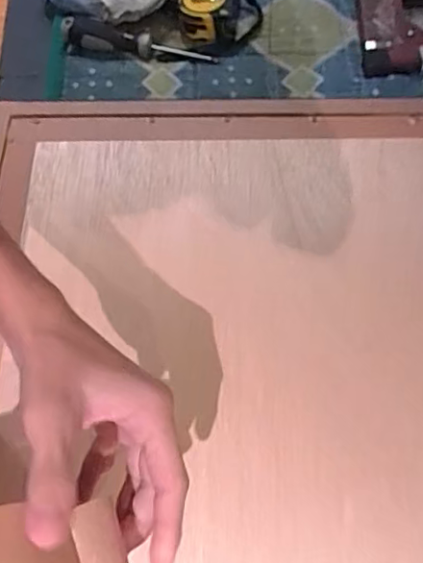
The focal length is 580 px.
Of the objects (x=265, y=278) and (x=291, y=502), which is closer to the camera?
(x=291, y=502)

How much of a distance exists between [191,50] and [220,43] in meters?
0.033

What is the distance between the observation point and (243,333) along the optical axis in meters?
0.508

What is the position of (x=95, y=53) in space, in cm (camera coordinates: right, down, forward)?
(-12.7, -25.0, 63.7)

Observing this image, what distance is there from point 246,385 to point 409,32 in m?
0.414

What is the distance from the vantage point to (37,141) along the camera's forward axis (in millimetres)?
599

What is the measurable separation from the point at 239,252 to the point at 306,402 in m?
0.146

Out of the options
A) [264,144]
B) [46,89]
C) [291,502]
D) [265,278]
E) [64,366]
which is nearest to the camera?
[64,366]

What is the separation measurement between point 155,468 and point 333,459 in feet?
0.740

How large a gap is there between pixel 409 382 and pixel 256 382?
0.129 metres

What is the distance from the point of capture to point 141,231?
1.798 feet

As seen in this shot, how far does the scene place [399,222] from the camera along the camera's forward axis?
1.782ft

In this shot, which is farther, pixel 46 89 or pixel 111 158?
pixel 46 89

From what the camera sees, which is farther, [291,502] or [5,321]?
[291,502]

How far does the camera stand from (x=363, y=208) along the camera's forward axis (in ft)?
1.797

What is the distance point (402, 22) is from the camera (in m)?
0.622

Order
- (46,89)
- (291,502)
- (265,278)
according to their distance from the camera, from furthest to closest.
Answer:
(46,89) > (265,278) > (291,502)

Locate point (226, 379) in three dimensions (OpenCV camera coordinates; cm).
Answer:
(1.2, 8.2, 48.5)

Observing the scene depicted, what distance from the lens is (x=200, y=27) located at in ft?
2.097

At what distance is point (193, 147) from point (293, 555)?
37.6 centimetres

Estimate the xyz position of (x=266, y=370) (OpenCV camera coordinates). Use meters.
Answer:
(0.047, 0.076, 0.497)

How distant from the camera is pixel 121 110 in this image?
605mm

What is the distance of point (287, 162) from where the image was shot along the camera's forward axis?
0.560m
